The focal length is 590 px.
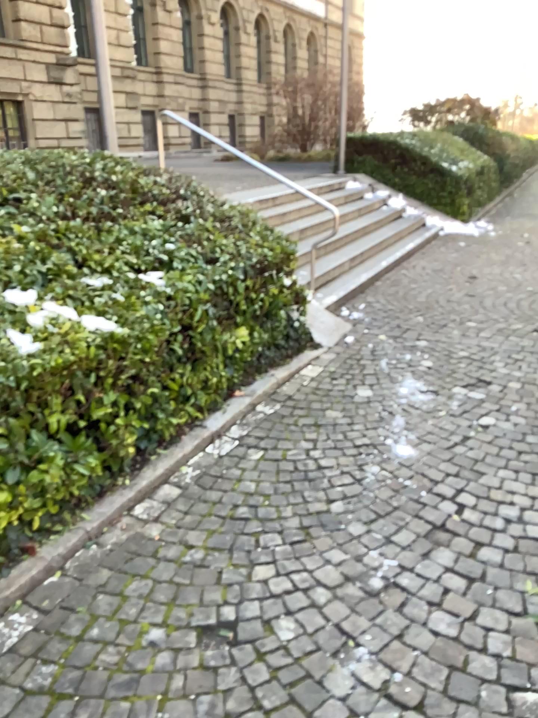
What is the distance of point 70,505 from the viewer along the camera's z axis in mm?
2568

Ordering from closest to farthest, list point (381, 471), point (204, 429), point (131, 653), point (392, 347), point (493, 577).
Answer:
point (131, 653) < point (493, 577) < point (381, 471) < point (204, 429) < point (392, 347)

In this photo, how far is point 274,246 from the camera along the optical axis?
4.44 meters

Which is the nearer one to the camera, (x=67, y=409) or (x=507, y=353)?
(x=67, y=409)

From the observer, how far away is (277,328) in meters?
4.33

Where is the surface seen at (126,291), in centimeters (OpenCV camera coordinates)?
(-74, -31, 310)

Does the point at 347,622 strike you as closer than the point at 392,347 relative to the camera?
Yes

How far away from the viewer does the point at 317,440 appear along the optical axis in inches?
133

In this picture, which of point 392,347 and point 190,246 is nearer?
point 190,246

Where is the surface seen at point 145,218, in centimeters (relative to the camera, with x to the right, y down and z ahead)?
(-80, -87, 388)

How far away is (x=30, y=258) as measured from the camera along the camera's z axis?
297 centimetres

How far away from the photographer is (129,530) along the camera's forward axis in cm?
260

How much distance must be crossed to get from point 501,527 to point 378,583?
0.71 metres

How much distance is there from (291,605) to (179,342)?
1593 millimetres

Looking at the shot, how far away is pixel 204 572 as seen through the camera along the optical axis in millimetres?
2352

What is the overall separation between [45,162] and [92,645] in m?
3.24

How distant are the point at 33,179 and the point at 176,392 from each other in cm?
170

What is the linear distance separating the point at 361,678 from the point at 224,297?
240 cm

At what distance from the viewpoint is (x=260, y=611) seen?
214 cm

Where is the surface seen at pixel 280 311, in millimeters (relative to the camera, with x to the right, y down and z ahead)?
(91, -292, 4336)

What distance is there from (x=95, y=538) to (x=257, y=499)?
76 cm

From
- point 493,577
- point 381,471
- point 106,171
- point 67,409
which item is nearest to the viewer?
point 493,577

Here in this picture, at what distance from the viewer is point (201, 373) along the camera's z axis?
3465 mm
